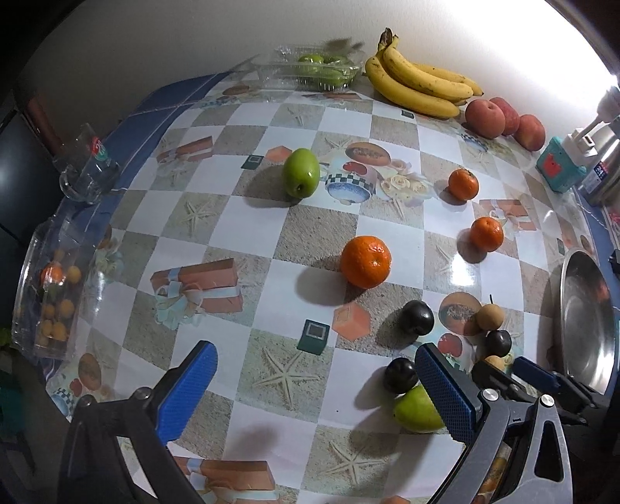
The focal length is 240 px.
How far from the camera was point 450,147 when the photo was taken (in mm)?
260

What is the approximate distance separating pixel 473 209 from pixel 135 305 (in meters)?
0.379

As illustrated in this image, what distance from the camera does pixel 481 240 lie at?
188 millimetres

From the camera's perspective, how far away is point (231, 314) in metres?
0.186

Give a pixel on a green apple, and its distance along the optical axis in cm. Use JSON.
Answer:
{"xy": [416, 411], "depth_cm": 12.8}

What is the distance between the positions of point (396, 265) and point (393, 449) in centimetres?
15.8

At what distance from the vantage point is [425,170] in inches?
9.54

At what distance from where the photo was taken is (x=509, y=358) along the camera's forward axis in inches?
6.42

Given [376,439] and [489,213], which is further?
[489,213]

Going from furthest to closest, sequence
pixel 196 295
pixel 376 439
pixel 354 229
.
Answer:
pixel 354 229, pixel 196 295, pixel 376 439

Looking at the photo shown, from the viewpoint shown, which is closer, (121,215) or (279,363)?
(279,363)

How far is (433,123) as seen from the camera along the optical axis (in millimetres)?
279

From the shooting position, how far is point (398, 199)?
8.91 inches

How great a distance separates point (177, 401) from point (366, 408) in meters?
0.140

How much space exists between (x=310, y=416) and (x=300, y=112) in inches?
14.10

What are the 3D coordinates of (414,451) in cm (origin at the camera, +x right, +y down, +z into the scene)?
(8.2, 14.5, 14.0)

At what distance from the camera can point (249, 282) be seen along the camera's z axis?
0.196 metres

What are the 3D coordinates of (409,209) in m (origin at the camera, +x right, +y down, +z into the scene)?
(0.097, -0.065, 0.222)
